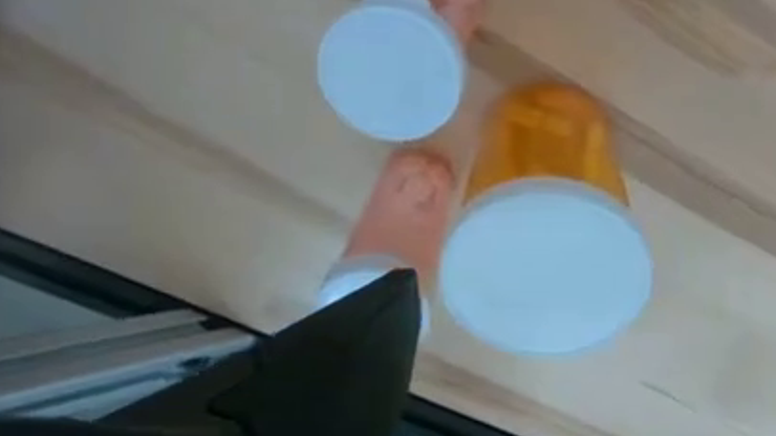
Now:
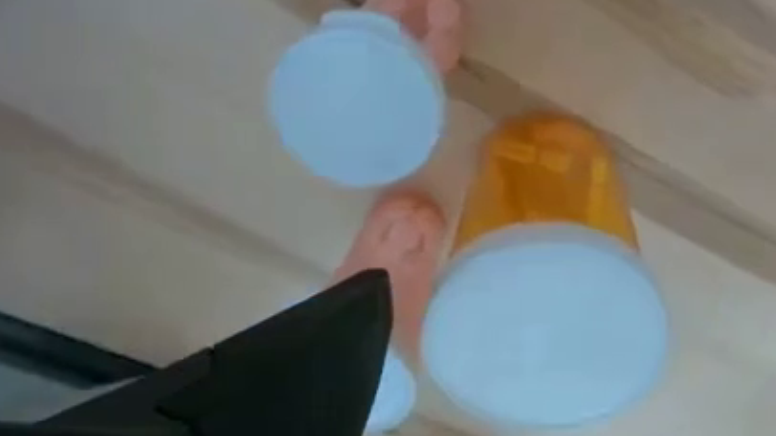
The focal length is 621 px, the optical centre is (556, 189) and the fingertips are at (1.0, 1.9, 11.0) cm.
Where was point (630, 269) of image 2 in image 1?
[620, 223]
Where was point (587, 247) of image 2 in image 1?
[583, 202]
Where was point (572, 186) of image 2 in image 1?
[571, 148]
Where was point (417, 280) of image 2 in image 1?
[429, 227]
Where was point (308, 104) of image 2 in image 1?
[352, 69]
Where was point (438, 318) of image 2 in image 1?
[451, 256]
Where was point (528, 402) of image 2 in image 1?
[524, 330]
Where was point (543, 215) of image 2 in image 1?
[545, 171]
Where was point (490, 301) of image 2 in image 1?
[497, 242]
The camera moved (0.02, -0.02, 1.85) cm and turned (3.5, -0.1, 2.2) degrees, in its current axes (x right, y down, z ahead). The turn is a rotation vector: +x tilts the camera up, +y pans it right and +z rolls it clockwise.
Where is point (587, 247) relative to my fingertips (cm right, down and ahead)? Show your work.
Match in image 1: (583, 202)
Lens distortion: small
Corrected for the turn = (583, 202) rotated by (-3.5, 0.1, -2.2) degrees = (585, 239)
Shift in y = 239 - 247 = -8 px, too small to triangulate
Estimated depth ≈ 10.6 cm
Right of the camera = (x - centre x) · depth / focal length = (587 - 556) · 10.6 / 621 = 0.5 cm
Down from the camera = (y - centre y) · depth / focal length = (247 - 189) · 10.6 / 621 = 1.0 cm
From the fingertips = (right, down, depth) - fingertips = (0.5, 1.0, 10.6) - (1.0, 1.9, 11.0) = (-0.5, -0.9, -0.4) cm
Between the fingers? yes
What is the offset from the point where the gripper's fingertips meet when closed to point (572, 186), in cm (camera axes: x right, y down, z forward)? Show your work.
Match in image 1: (571, 148)
Lens distortion: small
Corrected for the turn = (571, 148) rotated by (-3.5, 0.1, -2.2) degrees = (571, 185)
Shift in x = 571 - 572 = -1 px, too small to triangulate
Estimated depth ≈ 13.2 cm
Right of the camera = (x - centre x) · depth / focal length = (572 - 556) · 13.2 / 621 = 0.3 cm
Down from the camera = (y - centre y) · depth / focal length = (186 - 189) · 13.2 / 621 = -0.1 cm
From the fingertips = (right, down, depth) - fingertips = (0.3, -0.1, 13.2) - (1.0, 1.9, 11.0) = (-0.7, -2.0, 2.2) cm
Between the fingers? no
